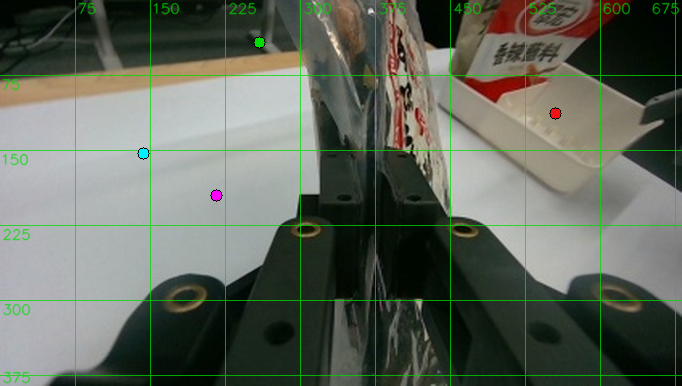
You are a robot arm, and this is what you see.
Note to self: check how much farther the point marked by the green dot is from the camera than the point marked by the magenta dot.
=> 1.610 metres
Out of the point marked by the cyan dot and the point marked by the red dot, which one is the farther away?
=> The point marked by the red dot
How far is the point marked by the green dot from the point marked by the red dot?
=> 1.744 metres
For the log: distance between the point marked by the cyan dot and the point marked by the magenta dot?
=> 0.079 metres
